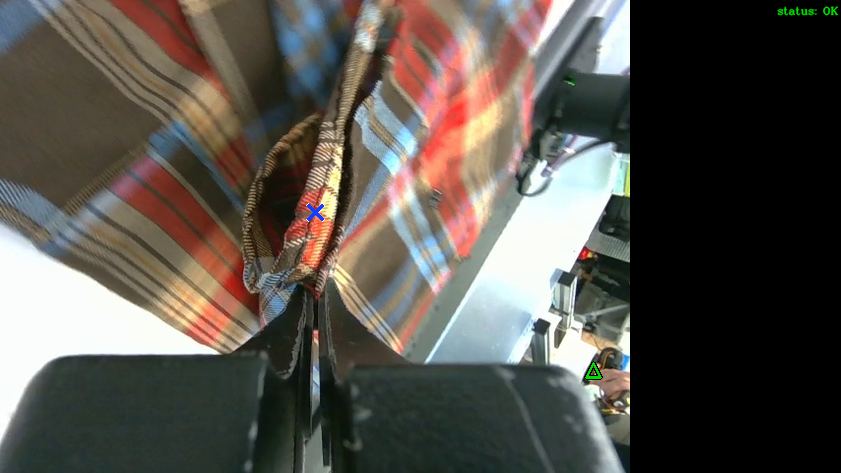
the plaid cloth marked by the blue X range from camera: 5 inches
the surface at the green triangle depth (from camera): 35 inches
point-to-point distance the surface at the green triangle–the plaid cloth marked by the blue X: 41 inches
